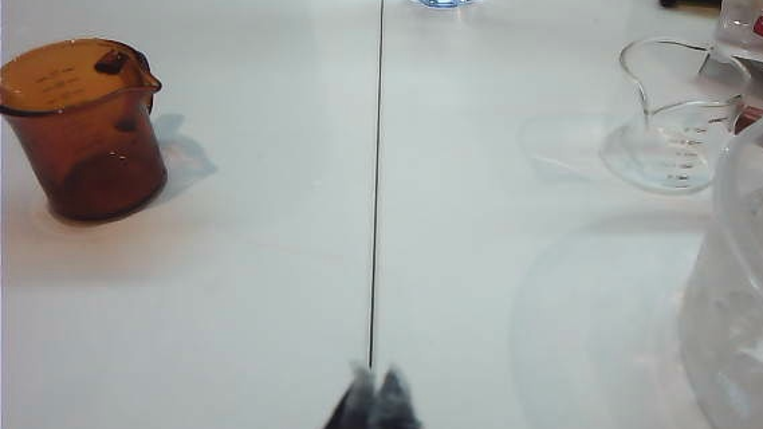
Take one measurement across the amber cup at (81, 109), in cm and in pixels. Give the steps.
True size ≈ 8.2 cm
Edge pixels: (76, 39), (90, 223)
Size in pixels = √((90 - 76)² + (223 - 39)²) = 185 px
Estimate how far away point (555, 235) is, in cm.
27.3
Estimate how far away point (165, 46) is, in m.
0.391
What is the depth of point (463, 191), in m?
0.294
